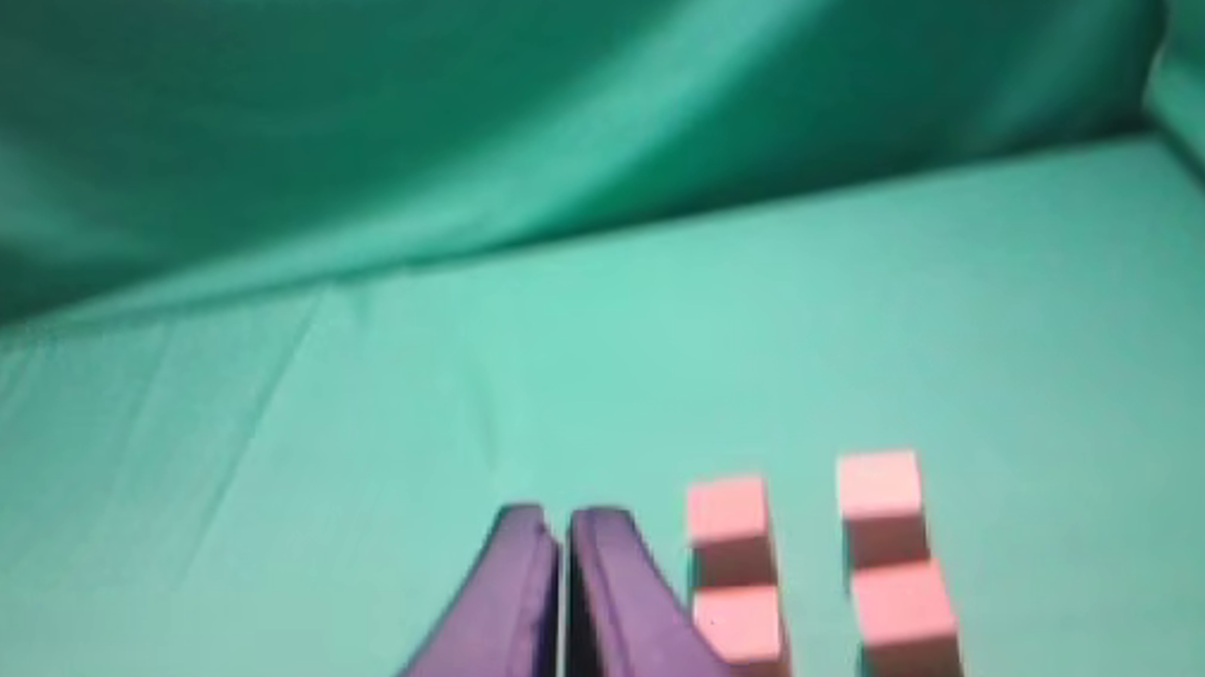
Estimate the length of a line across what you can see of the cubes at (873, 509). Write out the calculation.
Real span ≈ 2.9 cm
Edge pixels: (841, 513), (922, 505)
Apparent span = √((922 − 841)² + (513 − 505)²) = 81 px
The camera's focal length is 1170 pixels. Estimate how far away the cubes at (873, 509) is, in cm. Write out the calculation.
Distance = focal length × real span / apparent span = 1170 × 2.9 / 81 = 41.9 cm
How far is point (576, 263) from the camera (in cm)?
72.8
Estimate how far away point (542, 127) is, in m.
0.77
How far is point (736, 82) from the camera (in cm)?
71.5
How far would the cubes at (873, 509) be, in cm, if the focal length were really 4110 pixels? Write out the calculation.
Distance = focal length × real span / apparent span = 4110 × 2.9 / 81 = 147.1 cm
